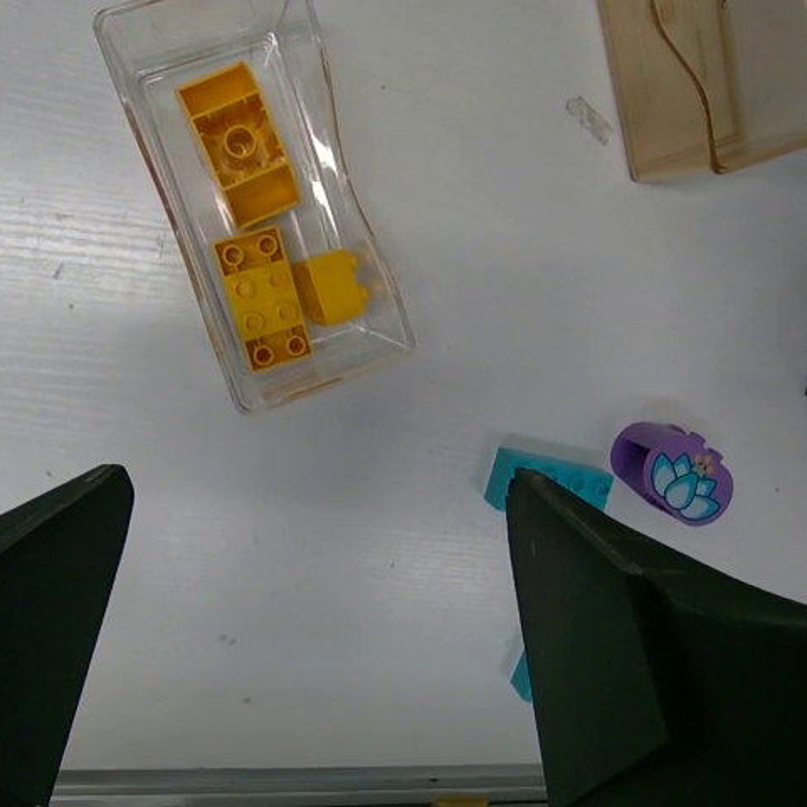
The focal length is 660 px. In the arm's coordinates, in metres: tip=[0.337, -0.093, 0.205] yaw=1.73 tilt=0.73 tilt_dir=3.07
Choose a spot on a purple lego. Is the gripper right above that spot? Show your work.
Purple lego: pixel (669, 466)
Where the gripper would land: (245, 378)
Gap right in the picture ~ 0.224 m
Gap up in the picture ~ -0.047 m
Picture right, in the arm's axes = (cos(yaw), sin(yaw)) = (cos(1.73), sin(1.73)) = (-0.159, 0.987)
Picture up, in the arm's axes = (-sin(yaw), cos(yaw)) = (-0.987, -0.159)
Move = gap right * picture right + gap up * picture up = 0.224 * (-0.159, 0.987) + (-0.047) * (-0.987, -0.159) = (0.011, 0.229) m
New position = tip + move = (0.337, -0.093) + (0.011, 0.229) = (0.348, 0.136) m
Length of the move = sqrt(0.011**2 + 0.229**2) = 0.229 m
Lined up (within 0.02 m)? 0.229 >= 0.02, so no
